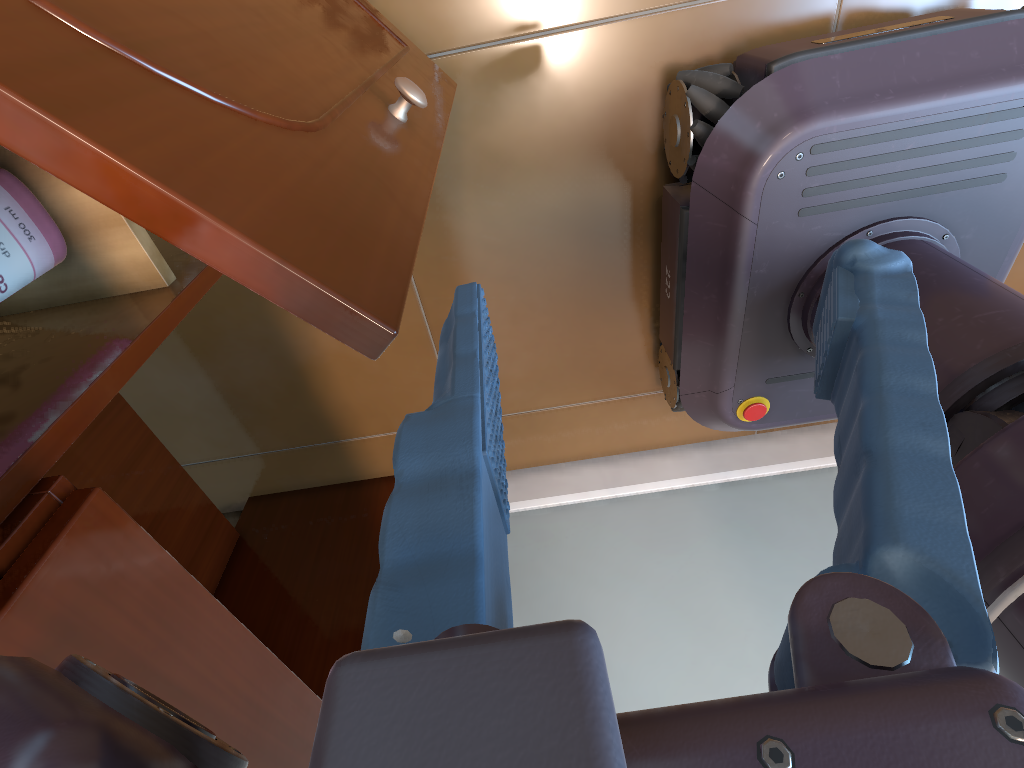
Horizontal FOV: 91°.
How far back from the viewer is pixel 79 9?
0.539 feet

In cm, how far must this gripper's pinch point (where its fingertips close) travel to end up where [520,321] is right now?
66.5

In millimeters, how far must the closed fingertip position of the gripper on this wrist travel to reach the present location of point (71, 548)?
242

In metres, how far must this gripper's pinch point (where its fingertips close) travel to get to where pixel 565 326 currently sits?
0.681

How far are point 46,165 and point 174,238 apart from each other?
3.2 centimetres

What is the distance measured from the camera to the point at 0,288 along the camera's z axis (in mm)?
333

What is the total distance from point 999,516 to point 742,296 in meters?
0.353

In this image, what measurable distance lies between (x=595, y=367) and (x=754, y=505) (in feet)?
1.301

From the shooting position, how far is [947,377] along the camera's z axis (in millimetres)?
442

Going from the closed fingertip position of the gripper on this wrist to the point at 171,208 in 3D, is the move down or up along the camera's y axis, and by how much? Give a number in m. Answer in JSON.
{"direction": "up", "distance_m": 0.023}

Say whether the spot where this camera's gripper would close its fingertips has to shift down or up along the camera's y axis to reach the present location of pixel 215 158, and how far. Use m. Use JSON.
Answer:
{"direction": "up", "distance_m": 0.047}

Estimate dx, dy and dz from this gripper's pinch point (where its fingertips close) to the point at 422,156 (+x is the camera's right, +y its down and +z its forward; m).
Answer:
(-0.048, -0.117, 0.114)

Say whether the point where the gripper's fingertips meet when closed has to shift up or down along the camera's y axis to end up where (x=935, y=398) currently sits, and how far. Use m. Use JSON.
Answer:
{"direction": "down", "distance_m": 0.029}

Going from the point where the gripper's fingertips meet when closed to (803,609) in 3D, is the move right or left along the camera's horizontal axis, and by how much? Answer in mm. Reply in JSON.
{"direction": "right", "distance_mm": 58}

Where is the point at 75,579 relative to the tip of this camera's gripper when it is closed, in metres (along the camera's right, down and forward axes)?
(-0.209, 0.123, 0.049)

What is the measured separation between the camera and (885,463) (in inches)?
3.99

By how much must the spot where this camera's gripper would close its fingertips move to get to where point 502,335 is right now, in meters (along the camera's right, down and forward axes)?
(-0.008, -0.059, 0.675)

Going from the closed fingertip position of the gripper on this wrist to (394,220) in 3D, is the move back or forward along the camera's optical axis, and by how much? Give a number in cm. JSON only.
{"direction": "forward", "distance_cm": 2.4}

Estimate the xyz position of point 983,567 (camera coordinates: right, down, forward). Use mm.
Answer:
(315, 123, 337)

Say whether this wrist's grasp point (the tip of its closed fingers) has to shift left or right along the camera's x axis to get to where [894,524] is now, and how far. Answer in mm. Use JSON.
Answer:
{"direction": "right", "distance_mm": 77}
